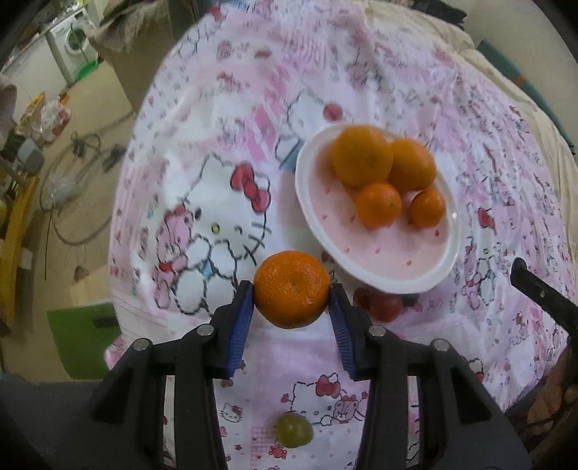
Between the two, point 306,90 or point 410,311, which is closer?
point 410,311

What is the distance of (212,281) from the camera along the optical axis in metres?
0.16

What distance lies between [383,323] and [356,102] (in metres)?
0.28

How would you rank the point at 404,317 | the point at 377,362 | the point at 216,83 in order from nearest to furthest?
the point at 377,362 → the point at 404,317 → the point at 216,83

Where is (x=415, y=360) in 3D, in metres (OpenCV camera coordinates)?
(0.045, 0.047, 0.062)

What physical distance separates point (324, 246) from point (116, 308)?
20.4 cm

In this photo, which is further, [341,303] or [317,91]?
[317,91]

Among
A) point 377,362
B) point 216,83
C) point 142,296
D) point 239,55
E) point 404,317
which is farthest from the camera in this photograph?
point 239,55

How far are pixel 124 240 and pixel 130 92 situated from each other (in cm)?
72.1

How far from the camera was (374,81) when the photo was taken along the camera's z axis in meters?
0.28

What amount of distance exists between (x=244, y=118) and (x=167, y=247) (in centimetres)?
14.8

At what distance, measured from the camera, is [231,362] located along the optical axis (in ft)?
0.23

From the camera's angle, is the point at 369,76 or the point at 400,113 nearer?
the point at 400,113

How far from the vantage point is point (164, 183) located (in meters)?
0.18

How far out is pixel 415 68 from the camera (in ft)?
1.05

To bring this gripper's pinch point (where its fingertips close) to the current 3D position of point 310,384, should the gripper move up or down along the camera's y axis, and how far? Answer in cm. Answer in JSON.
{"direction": "down", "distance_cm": 8.7}

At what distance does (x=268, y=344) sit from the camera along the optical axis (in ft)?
0.51

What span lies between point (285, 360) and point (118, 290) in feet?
0.58

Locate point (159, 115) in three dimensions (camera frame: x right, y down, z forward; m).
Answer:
(-0.174, -0.155, 0.229)

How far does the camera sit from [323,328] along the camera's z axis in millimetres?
169

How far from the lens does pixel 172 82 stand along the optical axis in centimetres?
23.0

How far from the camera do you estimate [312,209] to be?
186 millimetres

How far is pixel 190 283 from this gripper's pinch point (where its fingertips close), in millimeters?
78

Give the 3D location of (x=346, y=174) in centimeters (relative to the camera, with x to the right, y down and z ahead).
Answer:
(5.3, -5.4, 19.9)

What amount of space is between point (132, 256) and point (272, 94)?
232mm

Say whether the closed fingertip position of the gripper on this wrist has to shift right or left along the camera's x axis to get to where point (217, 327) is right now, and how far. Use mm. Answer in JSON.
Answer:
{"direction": "left", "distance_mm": 29}

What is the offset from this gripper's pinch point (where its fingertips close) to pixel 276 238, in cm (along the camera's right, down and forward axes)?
(-1.1, -3.0, 5.2)
